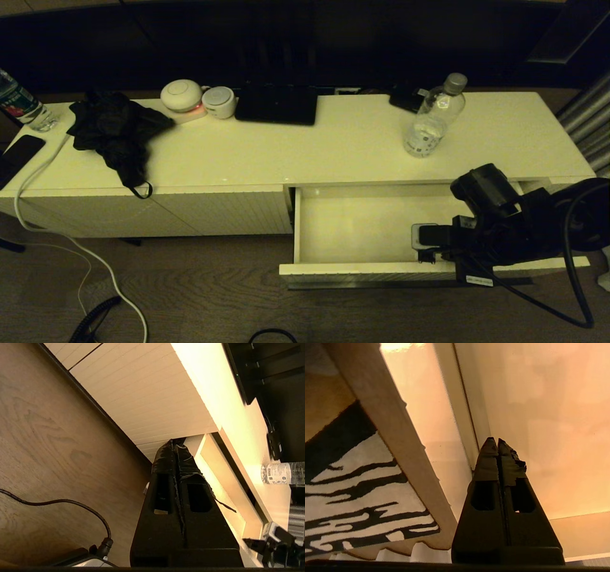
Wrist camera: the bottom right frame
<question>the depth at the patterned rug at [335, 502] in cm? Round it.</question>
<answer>Somewhere near 66 cm.</answer>
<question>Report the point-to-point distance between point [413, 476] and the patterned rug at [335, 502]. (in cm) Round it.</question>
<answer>About 25 cm, straight-line.</answer>
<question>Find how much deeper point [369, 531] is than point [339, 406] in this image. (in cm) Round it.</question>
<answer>About 29 cm further away.</answer>
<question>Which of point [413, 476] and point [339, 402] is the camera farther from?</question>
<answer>Point [413, 476].</answer>
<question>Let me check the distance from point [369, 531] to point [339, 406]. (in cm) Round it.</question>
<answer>That's roughly 48 cm.</answer>
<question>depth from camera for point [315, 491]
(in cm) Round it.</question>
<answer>Depth: 63 cm.</answer>
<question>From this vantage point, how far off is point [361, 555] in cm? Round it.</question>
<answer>That's 85 cm.</answer>
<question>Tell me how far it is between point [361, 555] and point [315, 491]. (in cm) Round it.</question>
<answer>It's about 37 cm.</answer>
